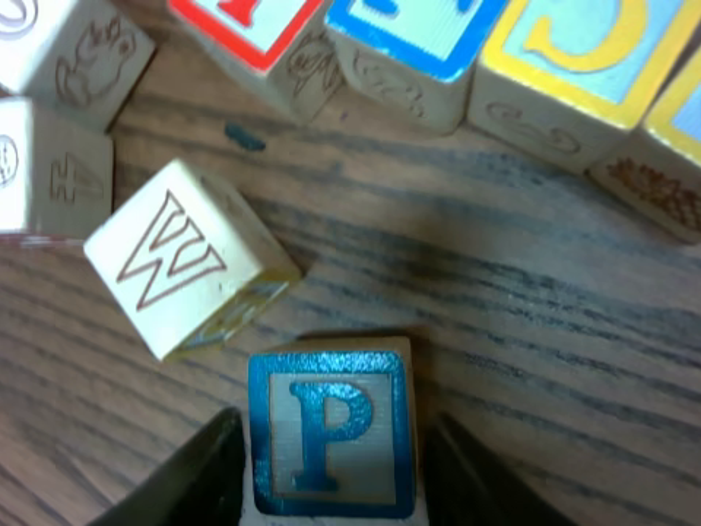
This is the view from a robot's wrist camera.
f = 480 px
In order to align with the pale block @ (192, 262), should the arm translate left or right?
Left, that's it.
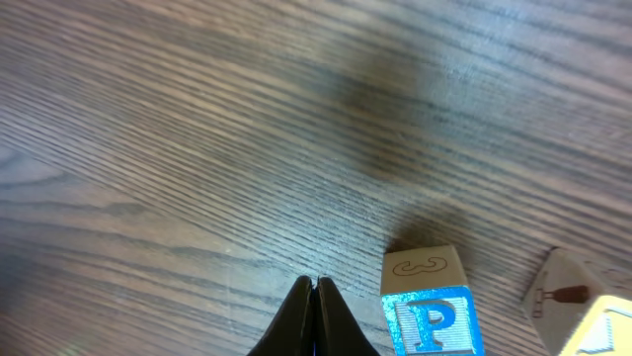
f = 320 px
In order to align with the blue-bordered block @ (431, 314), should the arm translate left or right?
Right, that's it.
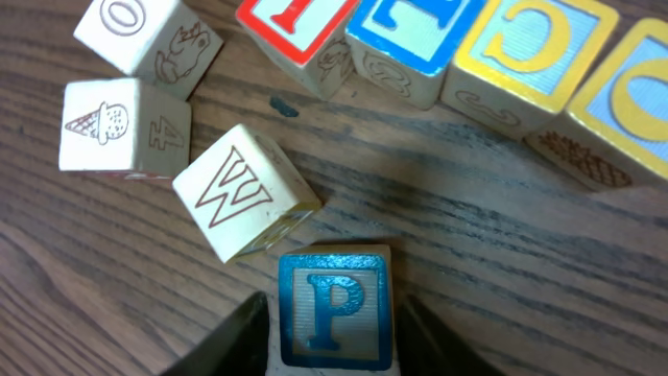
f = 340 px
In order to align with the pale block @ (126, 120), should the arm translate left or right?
Left, that's it.
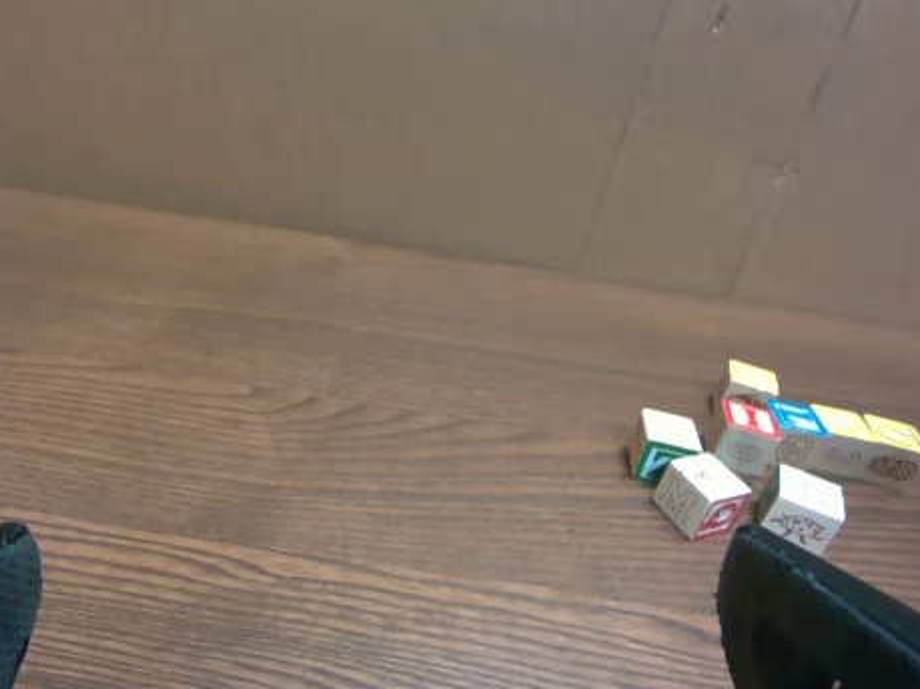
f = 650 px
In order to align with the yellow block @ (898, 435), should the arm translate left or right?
Right, that's it.
